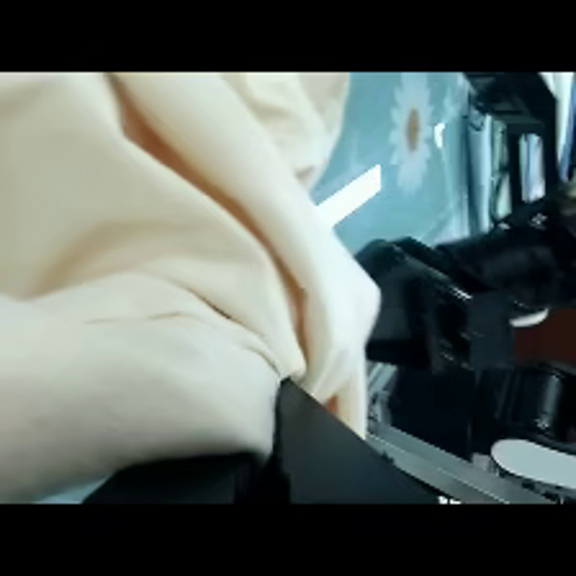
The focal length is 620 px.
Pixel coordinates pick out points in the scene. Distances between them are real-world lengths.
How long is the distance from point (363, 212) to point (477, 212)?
0.32 m

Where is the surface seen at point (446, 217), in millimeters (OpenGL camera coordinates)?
(200, 91, -696)

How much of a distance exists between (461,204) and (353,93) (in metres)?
0.33

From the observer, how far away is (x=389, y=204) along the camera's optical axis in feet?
1.80

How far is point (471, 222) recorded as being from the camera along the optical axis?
76.7cm

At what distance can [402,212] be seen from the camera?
57.8cm

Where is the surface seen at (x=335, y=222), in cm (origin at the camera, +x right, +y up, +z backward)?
(5.0, 5.6, -46.3)

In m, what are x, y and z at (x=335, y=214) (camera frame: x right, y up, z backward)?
(0.050, 0.062, -0.462)

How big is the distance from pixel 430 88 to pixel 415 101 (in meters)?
0.04

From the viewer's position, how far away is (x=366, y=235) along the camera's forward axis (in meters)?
0.52

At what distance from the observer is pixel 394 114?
53.7cm

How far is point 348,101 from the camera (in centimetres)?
45.7

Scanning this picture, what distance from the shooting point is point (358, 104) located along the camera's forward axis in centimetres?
47.3

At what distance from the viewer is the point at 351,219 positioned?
48.8 centimetres

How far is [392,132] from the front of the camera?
537 millimetres

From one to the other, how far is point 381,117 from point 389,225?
0.10 metres
